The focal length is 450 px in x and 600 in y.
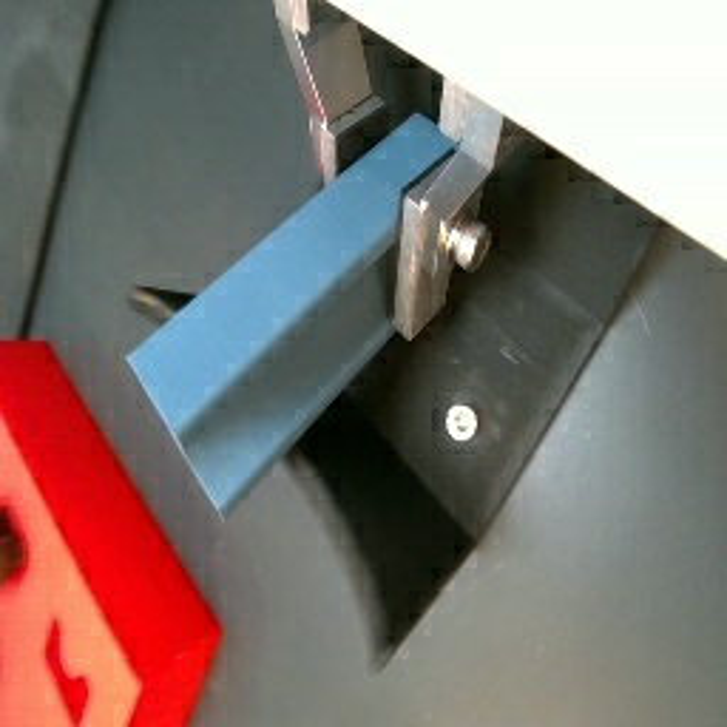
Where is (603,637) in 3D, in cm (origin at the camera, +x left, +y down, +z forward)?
(-8.2, 6.7, 14.5)

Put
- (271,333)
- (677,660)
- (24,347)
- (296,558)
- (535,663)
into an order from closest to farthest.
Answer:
(271,333) → (677,660) → (535,663) → (296,558) → (24,347)

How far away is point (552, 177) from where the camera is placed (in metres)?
0.137

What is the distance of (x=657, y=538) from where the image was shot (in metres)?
0.138

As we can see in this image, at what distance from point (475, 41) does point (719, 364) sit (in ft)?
0.368

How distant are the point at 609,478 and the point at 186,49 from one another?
264mm

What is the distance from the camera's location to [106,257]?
29.3 centimetres

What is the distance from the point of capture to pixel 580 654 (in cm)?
14.9

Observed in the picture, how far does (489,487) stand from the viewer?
6.18 inches

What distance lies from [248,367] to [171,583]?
17.8cm

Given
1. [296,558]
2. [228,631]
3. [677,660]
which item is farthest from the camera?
[228,631]

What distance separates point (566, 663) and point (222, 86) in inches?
9.87

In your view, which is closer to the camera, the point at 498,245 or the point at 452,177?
the point at 452,177

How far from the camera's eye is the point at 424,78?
6.33 inches

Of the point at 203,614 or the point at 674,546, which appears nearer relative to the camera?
the point at 674,546

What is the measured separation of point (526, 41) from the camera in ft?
0.215

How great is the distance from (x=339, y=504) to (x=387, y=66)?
0.122 metres

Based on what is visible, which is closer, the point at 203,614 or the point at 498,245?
the point at 498,245

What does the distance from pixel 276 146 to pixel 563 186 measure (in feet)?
0.445

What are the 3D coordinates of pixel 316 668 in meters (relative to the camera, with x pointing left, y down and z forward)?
(0.018, 0.106, 0.206)

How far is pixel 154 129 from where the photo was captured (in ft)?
0.871

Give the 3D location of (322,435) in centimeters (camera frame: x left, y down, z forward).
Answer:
(1.1, 1.8, 15.2)

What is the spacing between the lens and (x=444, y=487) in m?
0.166
